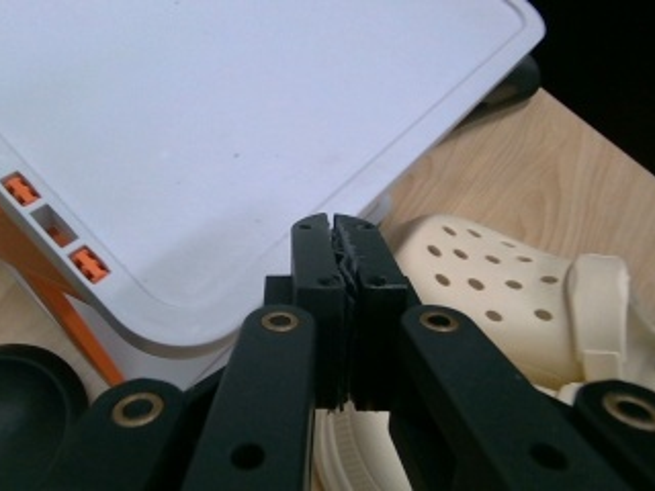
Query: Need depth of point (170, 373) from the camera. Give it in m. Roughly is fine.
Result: It's about 0.24 m away.
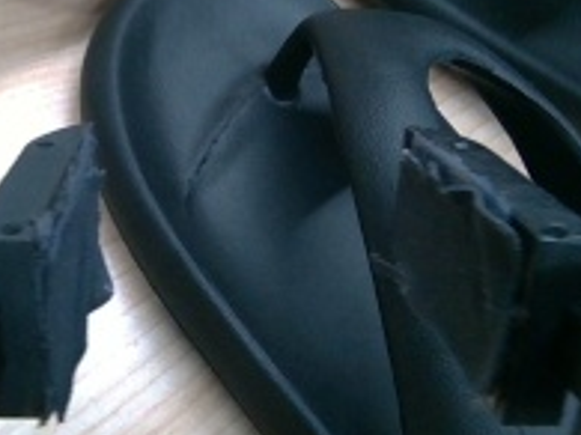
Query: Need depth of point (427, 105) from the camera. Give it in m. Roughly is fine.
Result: It's about 0.17 m away.
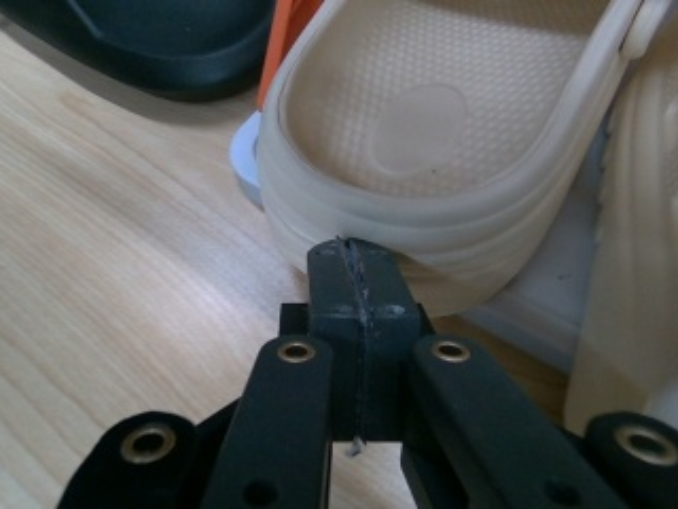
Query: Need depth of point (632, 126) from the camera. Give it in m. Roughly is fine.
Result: It's about 0.16 m away.
